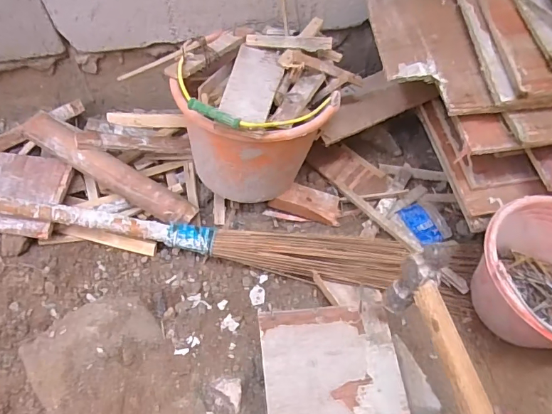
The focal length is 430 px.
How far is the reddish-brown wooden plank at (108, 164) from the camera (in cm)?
81.9
